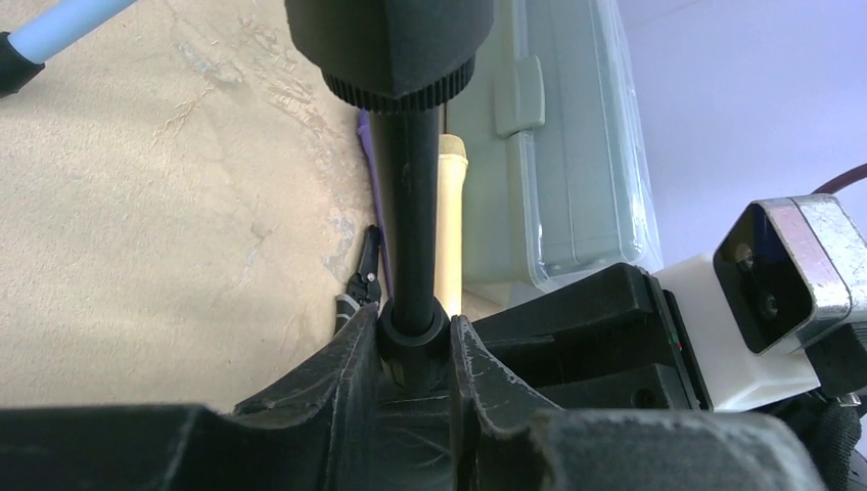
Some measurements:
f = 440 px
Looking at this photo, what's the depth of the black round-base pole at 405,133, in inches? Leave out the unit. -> 3.2
